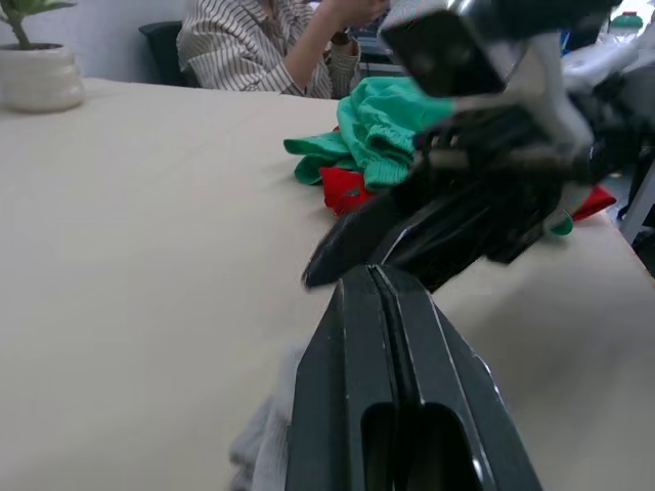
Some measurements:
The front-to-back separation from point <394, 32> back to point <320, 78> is 0.832 meters.
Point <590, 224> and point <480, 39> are 0.261 meters apart.
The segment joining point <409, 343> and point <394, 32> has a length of 0.123 meters.
